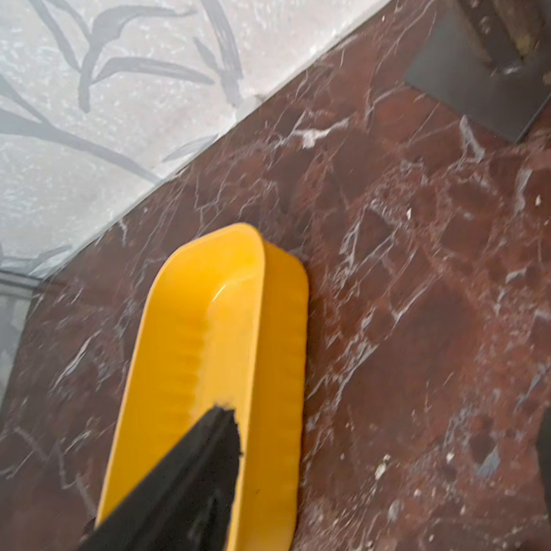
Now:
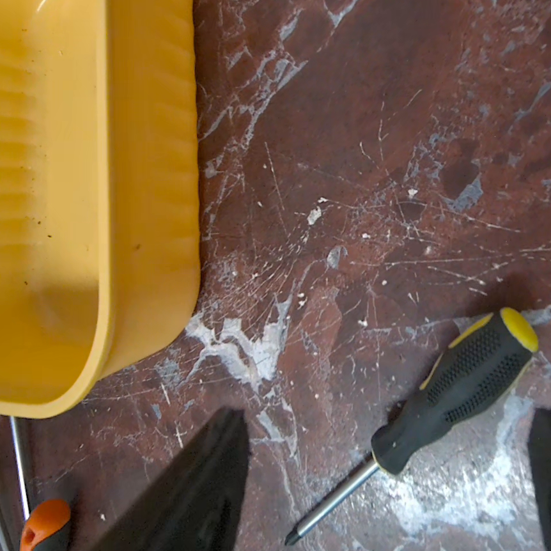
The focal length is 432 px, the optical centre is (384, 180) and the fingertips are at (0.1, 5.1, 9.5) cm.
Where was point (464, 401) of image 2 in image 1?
out of view
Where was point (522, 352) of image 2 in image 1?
out of view
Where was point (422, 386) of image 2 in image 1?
out of view
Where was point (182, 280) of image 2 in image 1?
[283, 522]
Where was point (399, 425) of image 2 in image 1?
out of view
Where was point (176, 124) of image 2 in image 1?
[291, 391]
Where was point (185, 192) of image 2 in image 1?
[291, 445]
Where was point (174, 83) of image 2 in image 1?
[292, 361]
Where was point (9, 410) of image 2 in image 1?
out of view
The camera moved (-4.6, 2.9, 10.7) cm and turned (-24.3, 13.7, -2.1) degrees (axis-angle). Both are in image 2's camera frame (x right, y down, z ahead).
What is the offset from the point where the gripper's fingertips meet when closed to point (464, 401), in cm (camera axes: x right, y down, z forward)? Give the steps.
Same point in image 1: out of view, so can't triangulate
Estimated depth: about 16.3 cm
Right of the camera: about 3.0 cm
Down from the camera: about 7.8 cm
Offset = (right, down, depth) - fingertips = (3.0, 7.8, 16.3) - (0.1, 5.1, 9.5) = (2.9, 2.7, 6.8) cm
Between the fingers? no
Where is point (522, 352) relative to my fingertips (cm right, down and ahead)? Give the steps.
Same point in image 1: out of view, so can't triangulate
Estimated depth: about 15.7 cm
Right of the camera: about 5.0 cm
Down from the camera: about 5.8 cm
Offset = (right, down, depth) - fingertips = (5.0, 5.8, 15.7) - (0.1, 5.1, 9.5) = (4.9, 0.7, 6.2) cm
Between the fingers? no
